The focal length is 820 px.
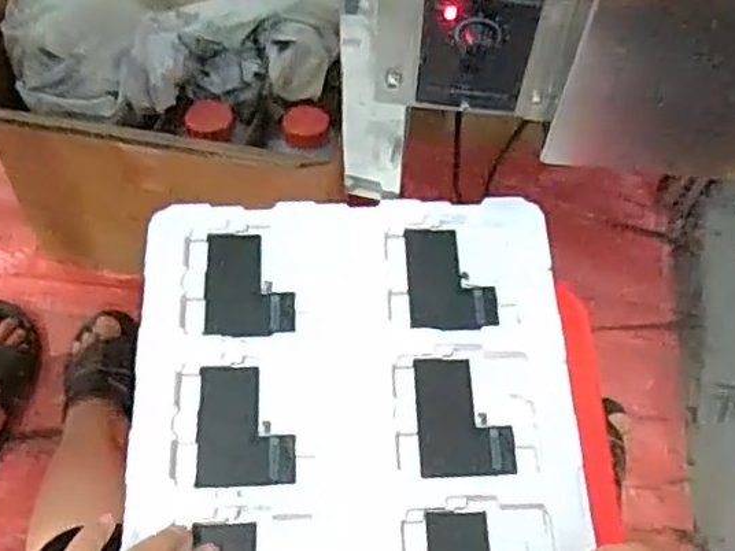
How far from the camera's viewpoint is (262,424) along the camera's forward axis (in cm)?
53.0

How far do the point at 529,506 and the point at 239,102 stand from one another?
542 millimetres

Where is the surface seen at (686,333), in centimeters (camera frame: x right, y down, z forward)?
(42.4, 7.8, 107.8)

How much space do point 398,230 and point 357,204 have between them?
37 millimetres

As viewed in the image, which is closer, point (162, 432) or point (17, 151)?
point (162, 432)

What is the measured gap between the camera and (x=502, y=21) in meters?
0.421

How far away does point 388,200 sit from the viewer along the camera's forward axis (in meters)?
0.598

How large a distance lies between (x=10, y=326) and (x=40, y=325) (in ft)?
0.153

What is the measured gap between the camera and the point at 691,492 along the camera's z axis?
999mm

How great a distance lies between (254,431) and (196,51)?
19.08 inches

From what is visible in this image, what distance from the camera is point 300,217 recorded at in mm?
597

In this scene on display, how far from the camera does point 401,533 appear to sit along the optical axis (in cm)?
49.9

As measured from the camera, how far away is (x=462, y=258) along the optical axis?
1.917ft

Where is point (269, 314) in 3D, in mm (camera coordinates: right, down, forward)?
(-67, 27, 564)

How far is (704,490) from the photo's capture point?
1.006m

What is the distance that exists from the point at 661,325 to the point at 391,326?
0.642m

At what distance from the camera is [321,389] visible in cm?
54.0

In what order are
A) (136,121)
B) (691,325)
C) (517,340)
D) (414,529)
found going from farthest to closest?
1. (691,325)
2. (136,121)
3. (517,340)
4. (414,529)

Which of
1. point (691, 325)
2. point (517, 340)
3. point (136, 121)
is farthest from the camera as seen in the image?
point (691, 325)

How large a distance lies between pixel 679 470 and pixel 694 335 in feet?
0.606

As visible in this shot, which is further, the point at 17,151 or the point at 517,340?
the point at 17,151

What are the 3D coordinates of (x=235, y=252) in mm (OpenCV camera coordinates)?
(-94, -16, 587)

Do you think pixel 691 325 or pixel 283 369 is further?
pixel 691 325
